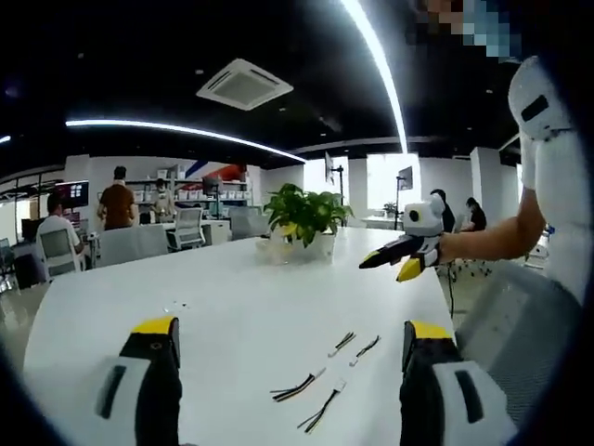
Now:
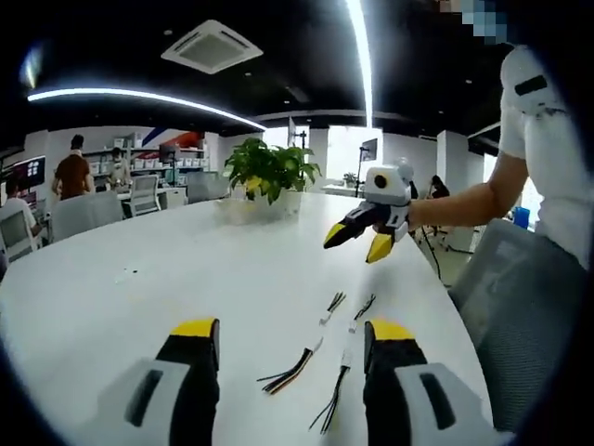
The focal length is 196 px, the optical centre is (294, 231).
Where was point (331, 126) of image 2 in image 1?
[369, 155]
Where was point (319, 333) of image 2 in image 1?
[324, 363]
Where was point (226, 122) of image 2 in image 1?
[266, 155]
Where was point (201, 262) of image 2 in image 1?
[241, 301]
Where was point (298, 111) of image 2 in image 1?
[335, 143]
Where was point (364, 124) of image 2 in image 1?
[400, 151]
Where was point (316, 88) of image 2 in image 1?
[348, 119]
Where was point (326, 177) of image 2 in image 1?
[367, 208]
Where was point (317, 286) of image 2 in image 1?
[334, 326]
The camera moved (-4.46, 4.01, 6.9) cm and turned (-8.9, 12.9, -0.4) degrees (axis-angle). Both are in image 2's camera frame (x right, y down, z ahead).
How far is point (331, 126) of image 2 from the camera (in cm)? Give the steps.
In image 1: (369, 155)
Lens distortion: too large to triangulate
Depth by eye: about 523.5 cm
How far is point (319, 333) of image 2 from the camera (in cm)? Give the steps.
In image 1: (324, 363)
Lens distortion: too large to triangulate
Depth by eye: about 21.4 cm
